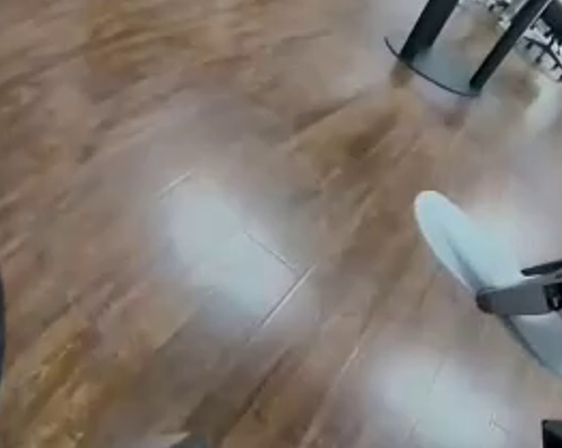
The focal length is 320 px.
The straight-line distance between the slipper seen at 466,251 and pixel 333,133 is 0.714 m.
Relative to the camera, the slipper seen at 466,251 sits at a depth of 0.318 m.
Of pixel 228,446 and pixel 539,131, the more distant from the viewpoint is pixel 539,131.
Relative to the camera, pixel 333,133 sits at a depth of 0.963 m.
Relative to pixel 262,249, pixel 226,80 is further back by 0.325 m.
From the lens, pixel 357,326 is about 0.619 m away.
